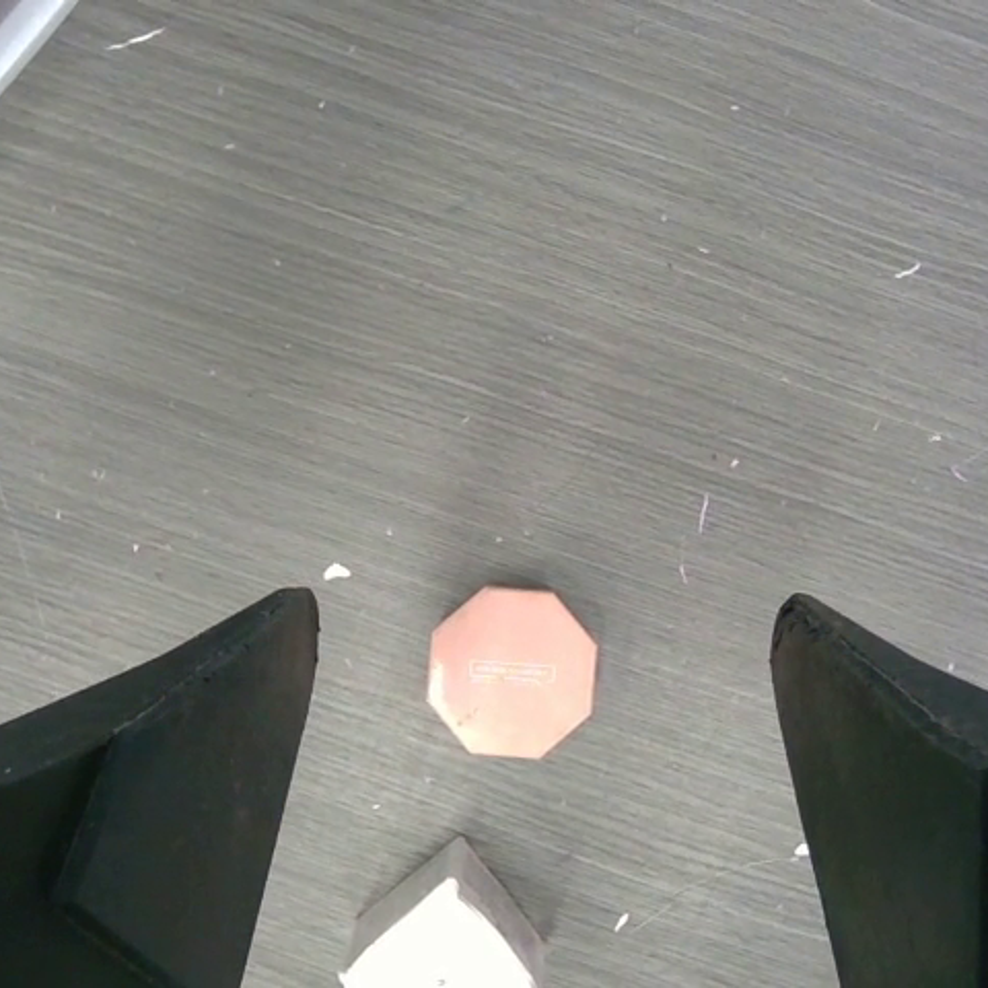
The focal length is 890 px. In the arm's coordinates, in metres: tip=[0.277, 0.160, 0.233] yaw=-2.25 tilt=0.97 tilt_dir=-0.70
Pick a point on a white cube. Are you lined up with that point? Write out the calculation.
White cube: at (447, 935)
Spot straight below the gripper: (534, 601)
Error right in the picture ≈ -0.032 m
Error up in the picture ≈ -0.118 m
Picture right, in the arm's axes = (cos(yaw), sin(yaw)) = (cos(-2.25), sin(-2.25)) = (-0.628, -0.778)
Picture up, in the arm's axes = (-sin(yaw), cos(yaw)) = (0.778, -0.628)
Move = error right · picture right + error up · picture up = -0.032 · (-0.628, -0.778) + (-0.118) · (0.778, -0.628) = (-0.072, 0.099) m
Goal = tip + move = (0.277, 0.160) + (-0.072, 0.099) = (0.205, 0.259) m
Length of the move = √((-0.072)² + 0.099²) = 0.122 m
Lined up (within 0.02 m)? 0.122 ≥ 0.02, so no
